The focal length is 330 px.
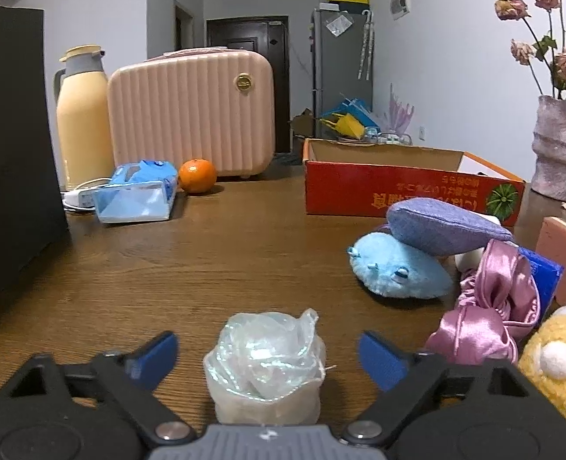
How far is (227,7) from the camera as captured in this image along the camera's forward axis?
3946 millimetres

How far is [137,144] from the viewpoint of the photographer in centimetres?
54.8

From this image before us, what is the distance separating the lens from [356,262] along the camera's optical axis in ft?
0.844

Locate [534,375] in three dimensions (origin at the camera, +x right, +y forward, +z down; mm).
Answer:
(139, 126, 75)

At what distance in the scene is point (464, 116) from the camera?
1.367m

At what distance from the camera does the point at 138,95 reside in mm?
512

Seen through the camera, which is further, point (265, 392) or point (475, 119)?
point (475, 119)

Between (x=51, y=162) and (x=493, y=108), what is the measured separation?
4.881 ft

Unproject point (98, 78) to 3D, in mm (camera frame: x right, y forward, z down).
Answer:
(-366, 536, -314)

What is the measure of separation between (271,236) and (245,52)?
1.127 feet

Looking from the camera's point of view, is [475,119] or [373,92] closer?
[475,119]

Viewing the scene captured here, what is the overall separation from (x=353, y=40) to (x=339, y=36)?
5.44 inches

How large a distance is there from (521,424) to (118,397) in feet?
0.311

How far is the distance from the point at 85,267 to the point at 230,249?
160mm

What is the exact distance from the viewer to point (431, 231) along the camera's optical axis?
0.219 m

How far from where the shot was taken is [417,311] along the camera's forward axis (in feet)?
0.784

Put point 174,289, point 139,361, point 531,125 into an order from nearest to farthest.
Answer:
point 139,361 → point 174,289 → point 531,125

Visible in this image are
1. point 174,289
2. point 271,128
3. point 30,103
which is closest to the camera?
point 174,289

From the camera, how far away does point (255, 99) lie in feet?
1.748

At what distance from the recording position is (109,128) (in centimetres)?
56.7

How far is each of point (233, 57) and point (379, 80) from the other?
259.0 cm

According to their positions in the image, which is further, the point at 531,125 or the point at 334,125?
the point at 334,125

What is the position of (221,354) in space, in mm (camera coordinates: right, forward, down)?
(-26, 133, 53)
